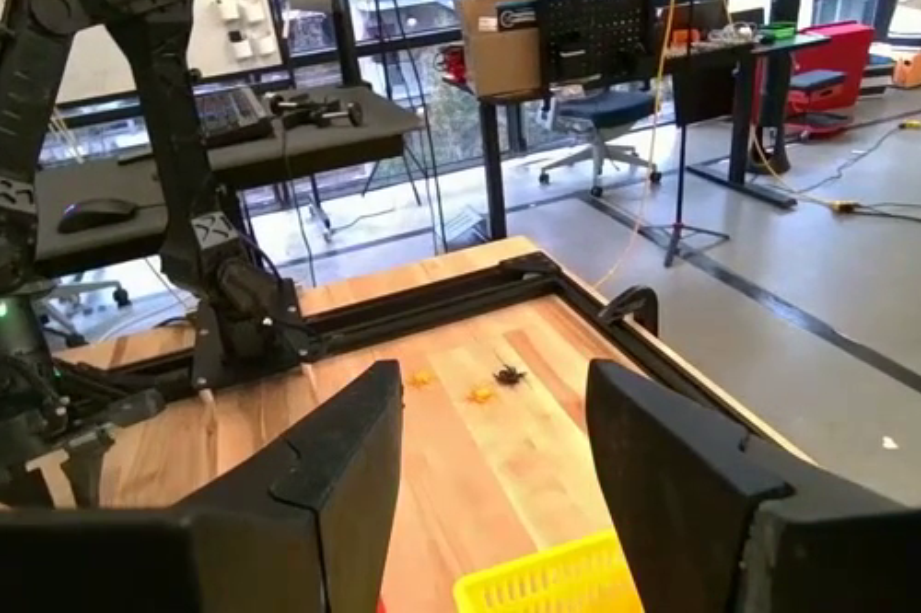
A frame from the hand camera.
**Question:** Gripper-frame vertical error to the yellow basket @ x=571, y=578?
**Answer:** 24.1 centimeters down

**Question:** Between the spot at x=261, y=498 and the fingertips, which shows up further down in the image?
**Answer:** The spot at x=261, y=498

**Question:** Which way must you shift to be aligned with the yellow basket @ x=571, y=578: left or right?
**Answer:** Right

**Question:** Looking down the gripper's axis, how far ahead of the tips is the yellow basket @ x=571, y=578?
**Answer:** 17.8 centimeters

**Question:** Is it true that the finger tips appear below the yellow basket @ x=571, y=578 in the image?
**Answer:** No

